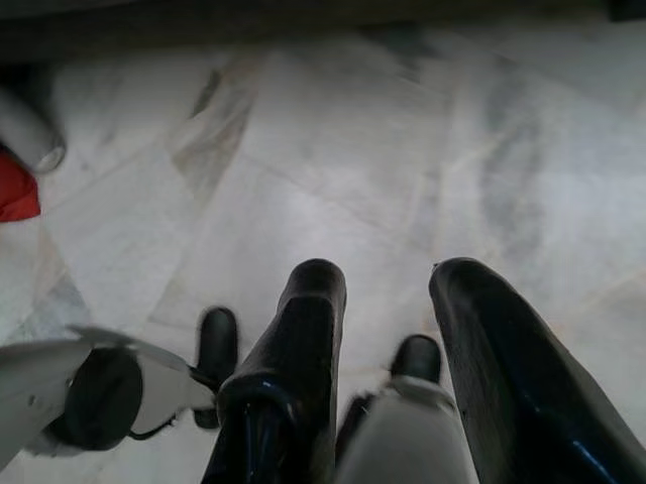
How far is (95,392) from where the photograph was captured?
0.32 m

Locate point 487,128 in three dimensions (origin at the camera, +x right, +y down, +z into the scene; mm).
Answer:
(251, -167, 617)

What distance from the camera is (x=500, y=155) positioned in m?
0.61

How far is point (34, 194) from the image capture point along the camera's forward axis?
81.8cm

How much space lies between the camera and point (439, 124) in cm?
63.6

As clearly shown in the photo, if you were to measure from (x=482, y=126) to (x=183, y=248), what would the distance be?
534mm

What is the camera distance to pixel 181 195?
28.80 inches

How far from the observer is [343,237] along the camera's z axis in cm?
65.3

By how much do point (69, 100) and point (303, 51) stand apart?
505 mm

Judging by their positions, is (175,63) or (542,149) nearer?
(542,149)

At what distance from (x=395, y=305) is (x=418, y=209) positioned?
0.497 ft

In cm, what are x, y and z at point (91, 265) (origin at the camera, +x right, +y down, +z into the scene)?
(-43.3, 5.2, 76.4)

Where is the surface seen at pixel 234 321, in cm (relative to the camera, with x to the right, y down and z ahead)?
(-14.4, 13.7, 67.4)

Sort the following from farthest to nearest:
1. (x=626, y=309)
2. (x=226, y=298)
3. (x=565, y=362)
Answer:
(x=226, y=298) > (x=626, y=309) > (x=565, y=362)

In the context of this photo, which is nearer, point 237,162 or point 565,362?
point 565,362

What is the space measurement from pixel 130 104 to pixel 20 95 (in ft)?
0.81

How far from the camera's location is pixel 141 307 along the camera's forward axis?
72.8 cm

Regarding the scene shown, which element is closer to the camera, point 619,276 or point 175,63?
point 619,276

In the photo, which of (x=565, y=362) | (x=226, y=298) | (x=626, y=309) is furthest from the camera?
(x=226, y=298)

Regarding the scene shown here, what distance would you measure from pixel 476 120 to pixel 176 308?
0.58m

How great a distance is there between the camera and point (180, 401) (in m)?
0.45

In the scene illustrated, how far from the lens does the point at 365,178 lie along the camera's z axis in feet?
2.15

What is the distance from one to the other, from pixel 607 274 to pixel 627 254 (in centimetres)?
3.8
